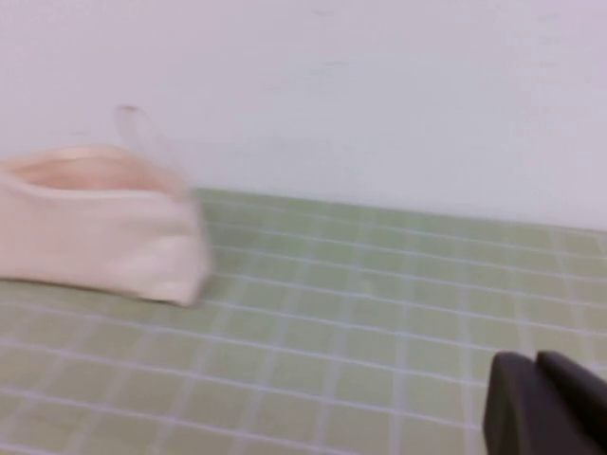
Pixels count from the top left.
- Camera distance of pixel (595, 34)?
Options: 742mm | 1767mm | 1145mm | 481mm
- 481mm
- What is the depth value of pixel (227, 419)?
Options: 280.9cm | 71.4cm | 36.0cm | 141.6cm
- 36.0cm
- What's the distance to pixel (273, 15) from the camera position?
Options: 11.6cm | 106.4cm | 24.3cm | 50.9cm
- 50.9cm
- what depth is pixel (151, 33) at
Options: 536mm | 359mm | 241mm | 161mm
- 536mm
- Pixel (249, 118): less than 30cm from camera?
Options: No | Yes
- No
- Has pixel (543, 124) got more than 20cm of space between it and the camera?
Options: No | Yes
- Yes
